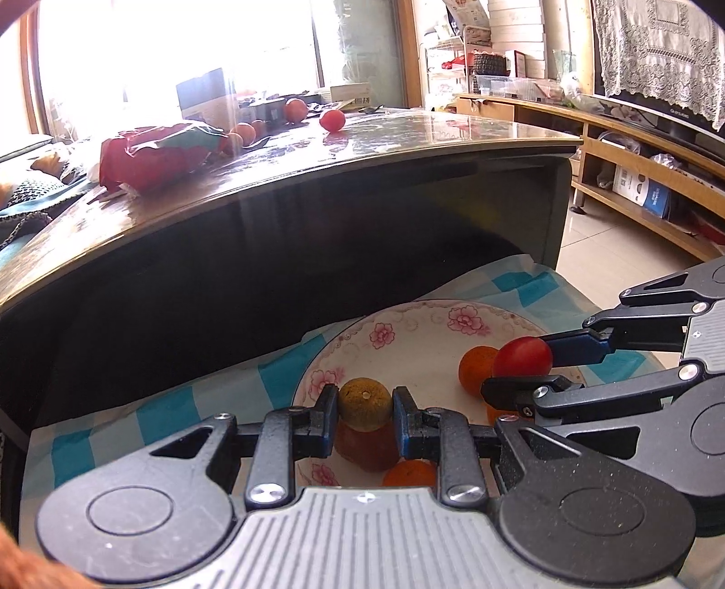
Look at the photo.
the surface at x=399, y=50 or the surface at x=151, y=425 nearer camera = surface at x=151, y=425
camera depth of the surface at x=260, y=367 (m) = 0.24
distance camera to the surface at x=103, y=265 (m) = 0.16
the surface at x=265, y=404 depth (from camera) (m) = 0.22
camera range to the surface at x=637, y=290 (m) = 0.12
